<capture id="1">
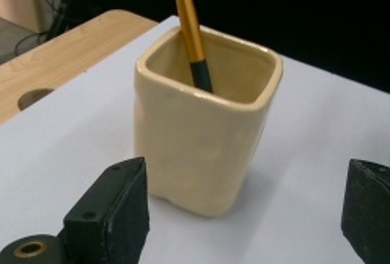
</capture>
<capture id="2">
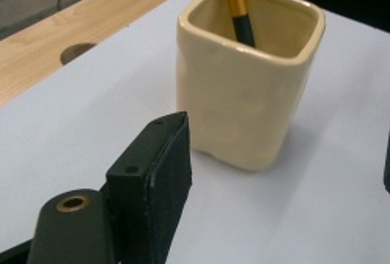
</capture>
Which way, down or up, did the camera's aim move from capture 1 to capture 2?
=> down
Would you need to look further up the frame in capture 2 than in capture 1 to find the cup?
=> yes
